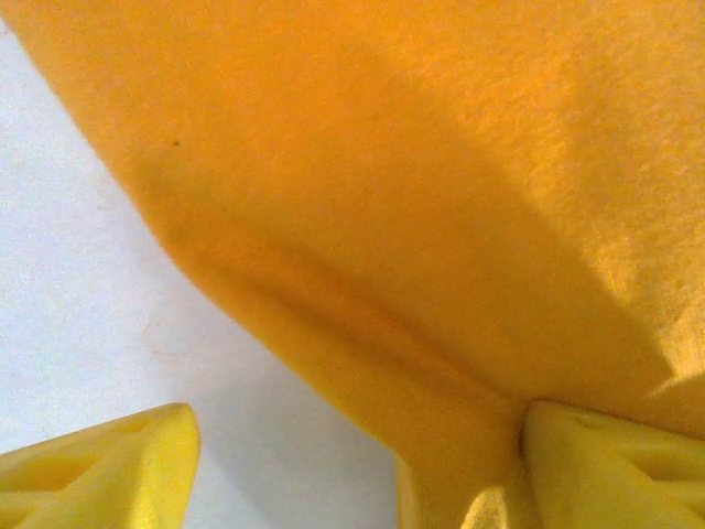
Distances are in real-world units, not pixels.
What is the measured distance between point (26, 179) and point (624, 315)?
162 millimetres

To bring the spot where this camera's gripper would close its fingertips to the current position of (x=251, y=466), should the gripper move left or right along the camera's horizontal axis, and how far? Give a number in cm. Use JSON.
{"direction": "left", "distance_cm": 2.7}

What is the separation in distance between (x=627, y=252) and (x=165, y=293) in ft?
0.360

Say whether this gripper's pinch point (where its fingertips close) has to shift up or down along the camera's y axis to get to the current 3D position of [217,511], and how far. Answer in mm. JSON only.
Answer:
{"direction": "down", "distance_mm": 30}

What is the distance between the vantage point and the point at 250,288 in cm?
10.9

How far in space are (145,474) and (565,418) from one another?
7.6cm

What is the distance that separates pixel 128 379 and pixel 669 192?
0.137 metres

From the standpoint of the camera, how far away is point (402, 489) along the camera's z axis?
9.9 cm

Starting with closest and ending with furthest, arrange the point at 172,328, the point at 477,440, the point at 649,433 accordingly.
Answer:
1. the point at 649,433
2. the point at 477,440
3. the point at 172,328

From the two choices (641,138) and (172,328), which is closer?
(641,138)

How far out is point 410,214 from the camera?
0.101 m

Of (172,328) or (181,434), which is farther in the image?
(172,328)

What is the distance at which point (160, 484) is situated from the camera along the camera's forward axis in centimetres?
7.8

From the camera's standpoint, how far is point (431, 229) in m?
0.100

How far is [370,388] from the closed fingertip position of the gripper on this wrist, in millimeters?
10

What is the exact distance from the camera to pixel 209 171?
11.3cm

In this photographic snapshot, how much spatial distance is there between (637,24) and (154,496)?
5.10 inches

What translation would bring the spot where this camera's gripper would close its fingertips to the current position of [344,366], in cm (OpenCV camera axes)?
(-0.4, -1.0, 1.0)

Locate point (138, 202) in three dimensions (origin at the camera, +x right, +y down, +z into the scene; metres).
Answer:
(-0.059, -0.017, 0.118)

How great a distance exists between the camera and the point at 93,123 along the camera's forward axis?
0.122 meters

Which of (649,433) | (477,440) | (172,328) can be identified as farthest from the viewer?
(172,328)

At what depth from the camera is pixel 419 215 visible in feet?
0.329

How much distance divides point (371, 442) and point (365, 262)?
1.67 inches

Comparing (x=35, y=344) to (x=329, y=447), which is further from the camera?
(x=35, y=344)

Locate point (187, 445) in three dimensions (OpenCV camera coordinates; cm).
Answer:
(-3.5, 3.8, 9.0)

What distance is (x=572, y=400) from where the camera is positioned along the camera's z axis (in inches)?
3.63

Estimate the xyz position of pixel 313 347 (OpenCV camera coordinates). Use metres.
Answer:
(-0.010, 0.020, 0.105)
